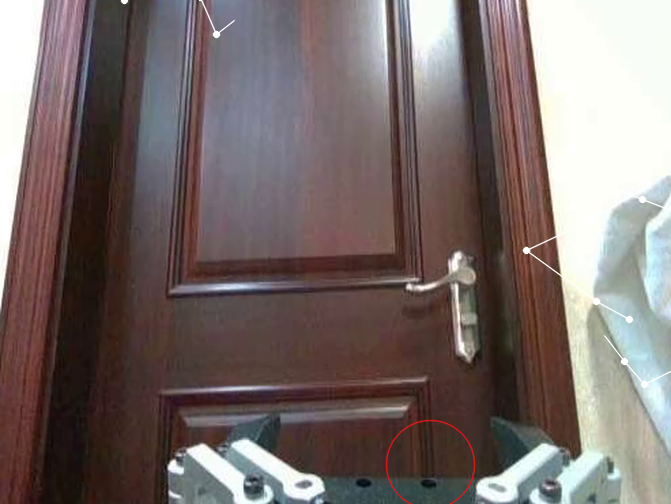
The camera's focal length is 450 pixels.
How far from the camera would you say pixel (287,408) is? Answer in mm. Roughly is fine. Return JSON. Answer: {"value_mm": 727}
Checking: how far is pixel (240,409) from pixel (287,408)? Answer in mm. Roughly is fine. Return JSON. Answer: {"value_mm": 79}
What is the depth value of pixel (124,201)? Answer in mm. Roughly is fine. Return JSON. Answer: {"value_mm": 829}
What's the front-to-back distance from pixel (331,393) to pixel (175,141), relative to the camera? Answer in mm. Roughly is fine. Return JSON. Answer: {"value_mm": 129}
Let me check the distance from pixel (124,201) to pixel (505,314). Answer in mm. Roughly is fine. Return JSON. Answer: {"value_mm": 684}
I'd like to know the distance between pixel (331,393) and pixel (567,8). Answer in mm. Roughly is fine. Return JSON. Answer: {"value_mm": 656}
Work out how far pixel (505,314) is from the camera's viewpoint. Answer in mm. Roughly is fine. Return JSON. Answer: {"value_mm": 677}
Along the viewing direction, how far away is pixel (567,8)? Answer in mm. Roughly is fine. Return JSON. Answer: {"value_mm": 771}
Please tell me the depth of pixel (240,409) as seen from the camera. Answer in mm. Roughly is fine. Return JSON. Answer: {"value_mm": 733}
